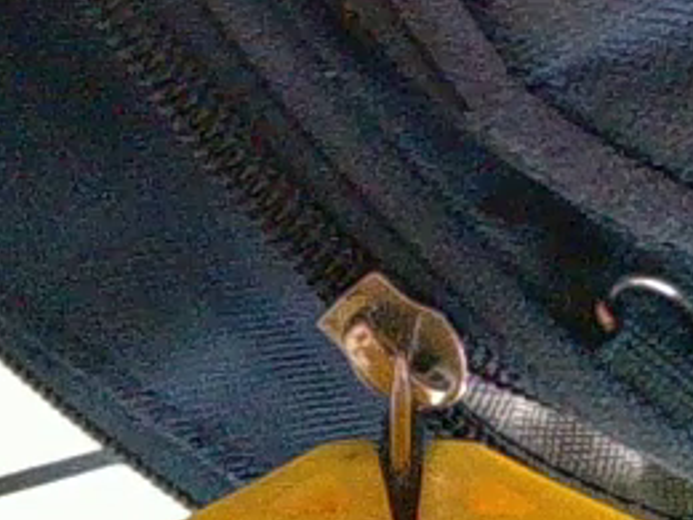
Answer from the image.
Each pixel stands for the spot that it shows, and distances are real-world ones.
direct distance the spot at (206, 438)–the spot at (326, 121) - 0.056 meters
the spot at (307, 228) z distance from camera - 0.099 meters
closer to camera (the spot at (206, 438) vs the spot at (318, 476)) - the spot at (318, 476)
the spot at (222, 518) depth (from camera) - 0.080 meters
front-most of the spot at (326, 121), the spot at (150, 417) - the spot at (326, 121)
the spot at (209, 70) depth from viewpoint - 0.097 meters
